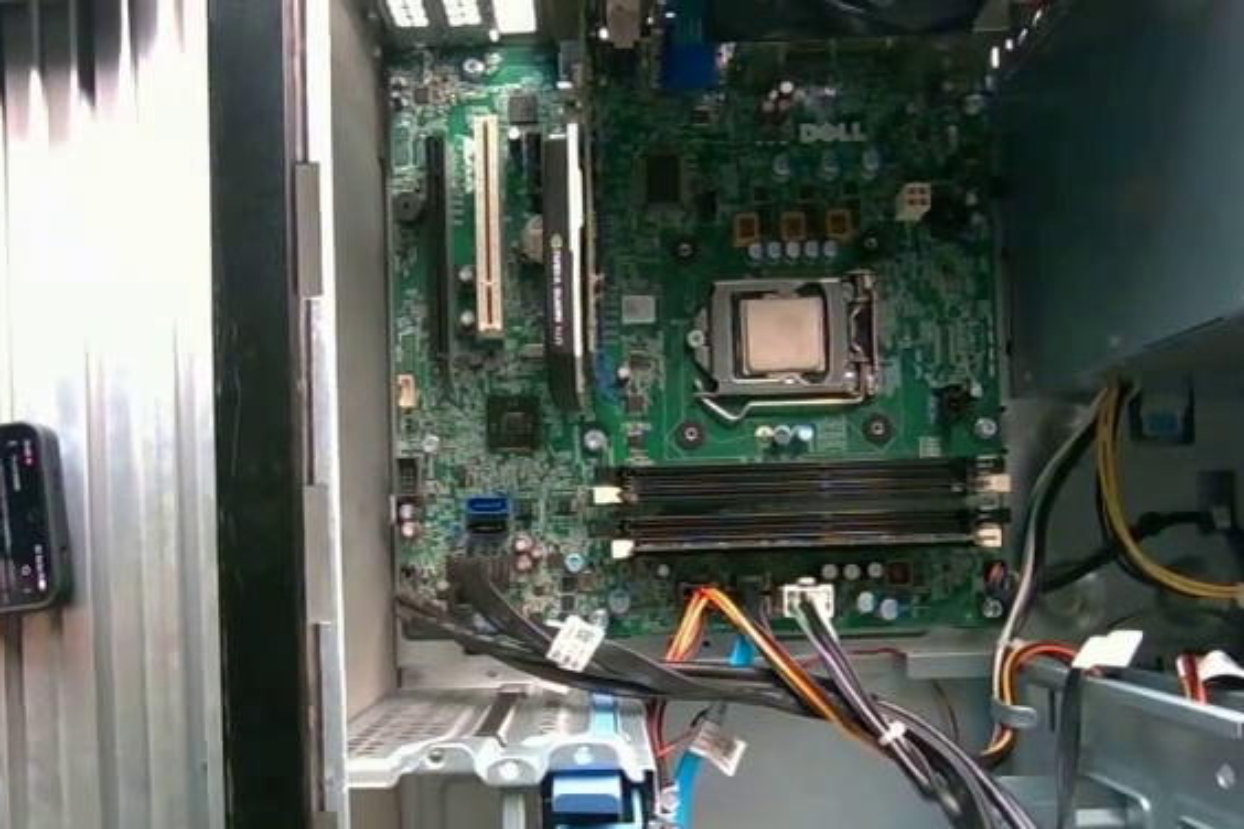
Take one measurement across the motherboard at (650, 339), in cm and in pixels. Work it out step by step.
True size: about 24.3 cm
Endpoints: (396, 343), (996, 335)
Size in the image = sqrt((996 - 396)^2 + (343 - 335)^2) = 600 px
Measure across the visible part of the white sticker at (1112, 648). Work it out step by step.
True size: about 1.9 cm
Endpoints: (1079, 648), (1137, 648)
Size in the image = 1137 - 1079 = 58 px
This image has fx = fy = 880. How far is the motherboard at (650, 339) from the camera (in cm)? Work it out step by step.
Distance from the camera = focal length * true size / size in the image = 880 * 24.3 / 600 = 35.6 cm
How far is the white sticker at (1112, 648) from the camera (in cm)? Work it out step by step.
Distance from the camera = focal length * true size / size in the image = 880 * 1.9 / 58 = 28.8 cm
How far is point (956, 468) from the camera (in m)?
0.343
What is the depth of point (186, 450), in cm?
37.2
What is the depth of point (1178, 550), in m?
0.356
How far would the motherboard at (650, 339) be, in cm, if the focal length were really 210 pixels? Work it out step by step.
Distance from the camera = focal length * true size / size in the image = 210 * 24.3 / 600 = 8.5 cm
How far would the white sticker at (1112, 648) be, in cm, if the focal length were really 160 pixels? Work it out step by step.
Distance from the camera = focal length * true size / size in the image = 160 * 1.9 / 58 = 5.2 cm
